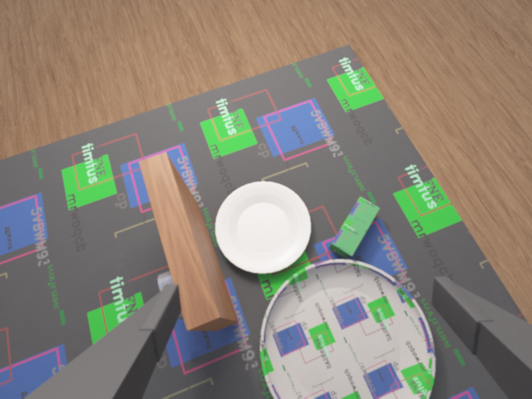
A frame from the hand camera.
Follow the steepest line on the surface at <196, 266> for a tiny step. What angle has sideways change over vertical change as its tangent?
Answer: 90°
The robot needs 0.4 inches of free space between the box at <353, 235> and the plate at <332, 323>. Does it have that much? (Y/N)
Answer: N
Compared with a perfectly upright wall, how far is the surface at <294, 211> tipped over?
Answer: 68°
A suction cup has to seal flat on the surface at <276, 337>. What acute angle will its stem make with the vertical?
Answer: 22°
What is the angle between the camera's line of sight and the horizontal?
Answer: 68°
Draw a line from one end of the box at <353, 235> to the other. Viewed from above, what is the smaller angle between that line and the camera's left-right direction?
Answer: 56°
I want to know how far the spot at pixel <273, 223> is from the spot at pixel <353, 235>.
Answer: 5.1 inches
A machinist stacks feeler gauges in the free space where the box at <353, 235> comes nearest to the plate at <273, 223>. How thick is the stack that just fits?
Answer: 1.4 inches
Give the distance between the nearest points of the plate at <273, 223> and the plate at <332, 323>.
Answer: 0.7 inches
